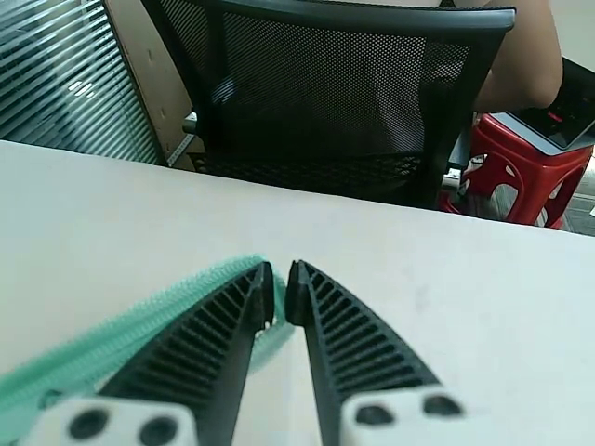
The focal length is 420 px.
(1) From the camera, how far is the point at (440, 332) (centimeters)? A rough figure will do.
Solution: ~34 centimeters
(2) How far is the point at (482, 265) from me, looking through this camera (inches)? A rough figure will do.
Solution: ~15 inches
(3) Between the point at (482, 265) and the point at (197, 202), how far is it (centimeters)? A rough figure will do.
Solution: ~28 centimeters
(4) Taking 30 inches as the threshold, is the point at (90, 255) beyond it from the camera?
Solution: no
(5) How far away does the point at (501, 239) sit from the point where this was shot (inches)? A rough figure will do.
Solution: ~16 inches
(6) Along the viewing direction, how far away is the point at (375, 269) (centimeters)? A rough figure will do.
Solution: ~37 centimeters
